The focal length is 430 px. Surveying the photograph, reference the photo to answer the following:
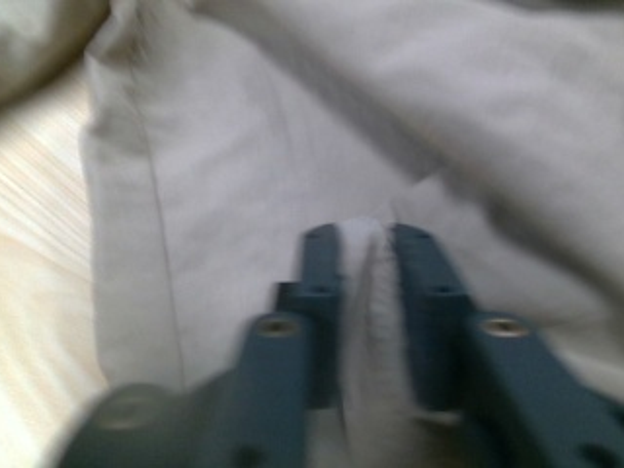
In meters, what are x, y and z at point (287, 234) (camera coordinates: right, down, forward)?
(-0.007, 0.000, 0.118)

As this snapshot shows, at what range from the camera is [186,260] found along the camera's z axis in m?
0.12

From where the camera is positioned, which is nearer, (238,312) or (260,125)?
(238,312)

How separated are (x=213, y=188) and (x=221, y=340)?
52 millimetres

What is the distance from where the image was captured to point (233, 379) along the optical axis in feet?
0.20

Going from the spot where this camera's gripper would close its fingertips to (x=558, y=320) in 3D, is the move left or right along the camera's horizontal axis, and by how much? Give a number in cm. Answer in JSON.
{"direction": "right", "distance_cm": 4.0}

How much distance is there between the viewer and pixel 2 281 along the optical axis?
0.14m

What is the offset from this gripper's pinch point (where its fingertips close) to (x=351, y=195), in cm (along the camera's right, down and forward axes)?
(-0.1, -1.8, 1.3)

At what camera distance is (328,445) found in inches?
3.31

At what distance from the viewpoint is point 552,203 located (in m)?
0.10

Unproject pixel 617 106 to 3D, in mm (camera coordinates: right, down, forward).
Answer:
(95, -40, 127)

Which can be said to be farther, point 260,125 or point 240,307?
point 260,125

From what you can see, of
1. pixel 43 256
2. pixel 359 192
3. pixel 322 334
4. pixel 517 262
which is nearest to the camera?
pixel 322 334

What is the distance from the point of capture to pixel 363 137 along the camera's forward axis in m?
0.14

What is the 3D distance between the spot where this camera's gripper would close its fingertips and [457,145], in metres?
0.04

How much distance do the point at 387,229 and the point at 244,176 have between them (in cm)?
5.1

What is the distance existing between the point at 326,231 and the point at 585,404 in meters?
0.06

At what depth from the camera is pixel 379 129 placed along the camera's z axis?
0.455 ft

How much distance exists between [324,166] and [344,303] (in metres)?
0.06

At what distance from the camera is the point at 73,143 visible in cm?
17.1

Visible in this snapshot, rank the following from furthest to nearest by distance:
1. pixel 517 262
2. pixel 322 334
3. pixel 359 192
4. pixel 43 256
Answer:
1. pixel 43 256
2. pixel 359 192
3. pixel 517 262
4. pixel 322 334

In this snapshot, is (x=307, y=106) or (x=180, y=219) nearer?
(x=180, y=219)

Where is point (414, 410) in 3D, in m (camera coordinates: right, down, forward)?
(0.020, 0.035, 0.084)

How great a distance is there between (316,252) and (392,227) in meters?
0.03

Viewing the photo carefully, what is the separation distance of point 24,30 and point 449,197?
7.24 inches

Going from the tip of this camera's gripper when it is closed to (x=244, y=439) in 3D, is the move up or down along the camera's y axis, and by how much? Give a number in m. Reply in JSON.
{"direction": "down", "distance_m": 0.018}

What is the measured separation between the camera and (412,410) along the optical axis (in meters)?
0.08
